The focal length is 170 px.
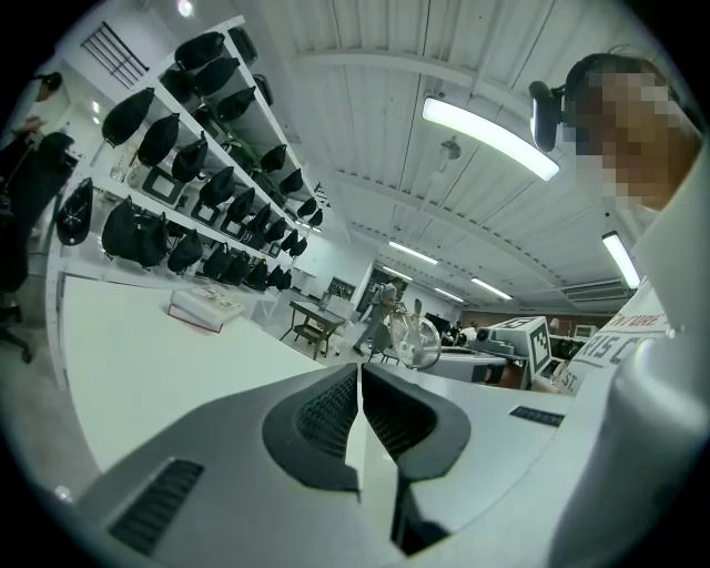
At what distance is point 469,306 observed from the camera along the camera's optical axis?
4163mm

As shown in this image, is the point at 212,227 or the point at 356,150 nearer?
the point at 212,227

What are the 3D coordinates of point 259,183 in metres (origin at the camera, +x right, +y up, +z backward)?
(-0.807, 0.825, -1.163)

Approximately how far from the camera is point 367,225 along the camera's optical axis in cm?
434.8

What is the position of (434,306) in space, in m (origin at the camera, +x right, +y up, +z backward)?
(2.132, -0.662, -4.292)

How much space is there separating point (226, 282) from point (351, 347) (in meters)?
2.56

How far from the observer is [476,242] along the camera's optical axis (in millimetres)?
2759

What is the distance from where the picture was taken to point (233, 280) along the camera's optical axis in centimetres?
112.7

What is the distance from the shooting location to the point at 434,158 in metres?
1.64

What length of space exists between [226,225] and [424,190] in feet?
8.41

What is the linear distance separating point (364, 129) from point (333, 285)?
11.024 feet

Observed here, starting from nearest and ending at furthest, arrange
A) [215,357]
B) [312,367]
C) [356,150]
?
[215,357]
[312,367]
[356,150]

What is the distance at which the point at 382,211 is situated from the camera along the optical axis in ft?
11.24

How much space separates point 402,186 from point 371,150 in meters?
0.78

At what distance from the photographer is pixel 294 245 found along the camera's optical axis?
1.71 m

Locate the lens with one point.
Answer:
[415,340]

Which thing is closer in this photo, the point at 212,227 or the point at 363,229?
the point at 212,227

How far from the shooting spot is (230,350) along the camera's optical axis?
1.252ft
